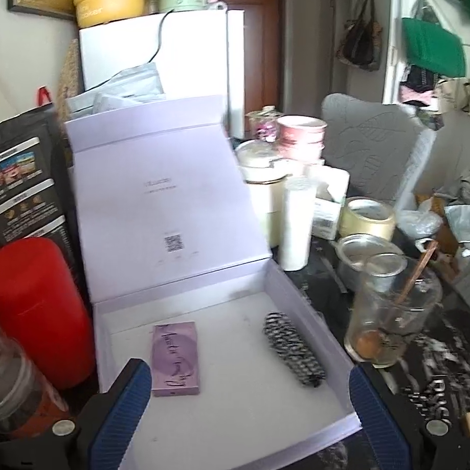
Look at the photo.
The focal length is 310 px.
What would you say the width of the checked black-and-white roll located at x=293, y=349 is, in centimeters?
My estimate is 3 centimeters.
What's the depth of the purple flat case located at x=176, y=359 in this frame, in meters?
Roughly 0.32 meters.
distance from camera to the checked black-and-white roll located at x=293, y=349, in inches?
Roughly 13 inches.
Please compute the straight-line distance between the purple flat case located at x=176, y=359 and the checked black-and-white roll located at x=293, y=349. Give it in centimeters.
Best guess: 13 centimeters.
